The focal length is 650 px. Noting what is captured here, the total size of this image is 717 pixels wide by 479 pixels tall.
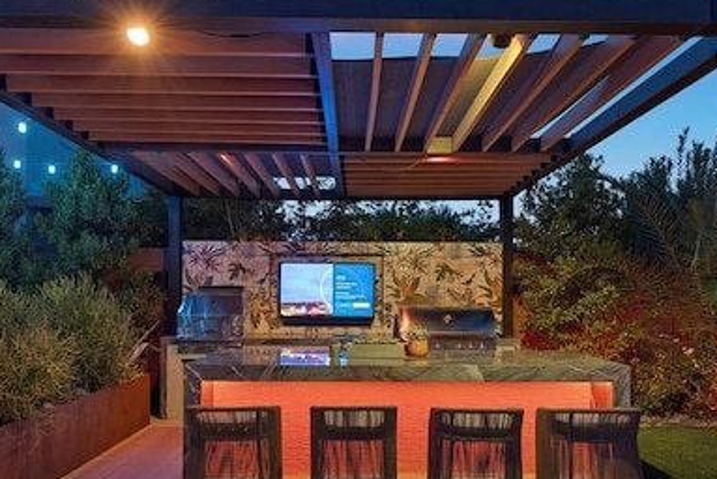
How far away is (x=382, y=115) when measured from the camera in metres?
5.28

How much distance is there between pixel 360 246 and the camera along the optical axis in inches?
327

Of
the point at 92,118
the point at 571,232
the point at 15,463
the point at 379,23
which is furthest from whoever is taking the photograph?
the point at 571,232

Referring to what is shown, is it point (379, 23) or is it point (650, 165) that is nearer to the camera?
point (379, 23)

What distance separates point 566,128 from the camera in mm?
5354

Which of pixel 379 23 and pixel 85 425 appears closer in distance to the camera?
pixel 379 23

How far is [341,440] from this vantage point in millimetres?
3629

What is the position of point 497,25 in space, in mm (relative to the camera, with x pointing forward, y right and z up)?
(3186, 653, 1003)

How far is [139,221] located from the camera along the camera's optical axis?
848 cm

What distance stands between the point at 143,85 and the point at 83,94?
53cm

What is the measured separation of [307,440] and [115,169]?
5352 millimetres

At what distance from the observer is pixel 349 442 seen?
3.67 m

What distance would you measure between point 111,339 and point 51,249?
8.80 ft

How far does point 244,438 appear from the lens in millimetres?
3580

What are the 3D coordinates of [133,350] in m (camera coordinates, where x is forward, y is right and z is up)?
(6.82, -2.38, -1.18)

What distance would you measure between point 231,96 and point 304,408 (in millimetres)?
2319

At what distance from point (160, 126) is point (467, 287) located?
14.7 ft

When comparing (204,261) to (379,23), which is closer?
(379,23)

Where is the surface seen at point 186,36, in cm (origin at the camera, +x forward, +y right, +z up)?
(362, -93, 109)

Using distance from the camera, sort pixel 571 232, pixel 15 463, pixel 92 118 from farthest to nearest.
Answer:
pixel 571 232
pixel 92 118
pixel 15 463

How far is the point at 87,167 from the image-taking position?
26.5 ft

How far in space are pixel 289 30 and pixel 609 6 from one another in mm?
1502

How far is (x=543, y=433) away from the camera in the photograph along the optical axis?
155 inches
